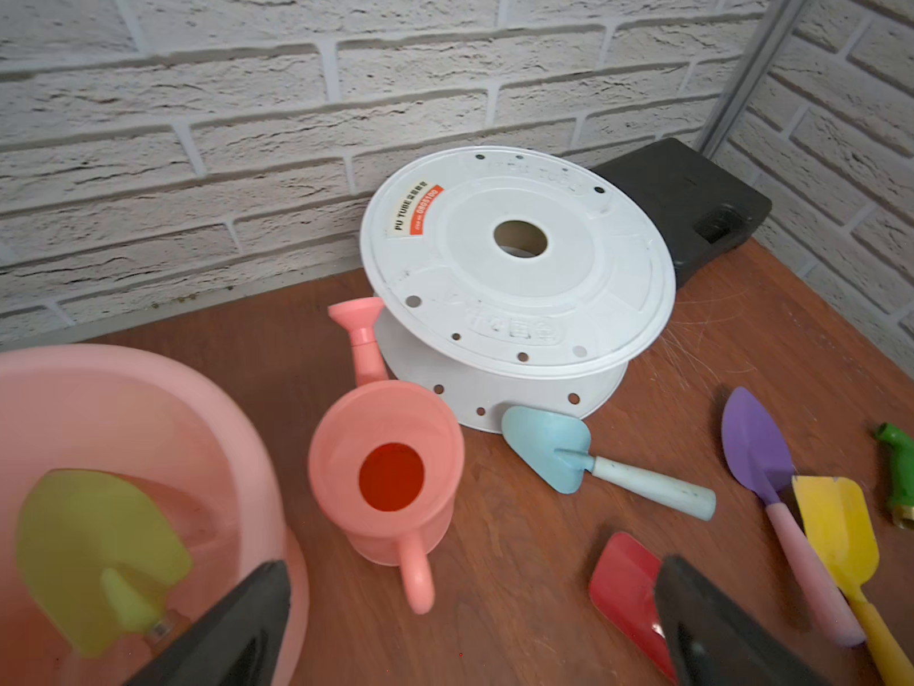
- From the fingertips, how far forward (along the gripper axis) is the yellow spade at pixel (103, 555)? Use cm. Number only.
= 8.1
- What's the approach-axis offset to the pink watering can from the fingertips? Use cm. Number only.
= 12.5
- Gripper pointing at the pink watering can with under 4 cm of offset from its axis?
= nope
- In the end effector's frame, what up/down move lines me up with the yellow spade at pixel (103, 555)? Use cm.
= down: 10.1
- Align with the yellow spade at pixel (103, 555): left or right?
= left
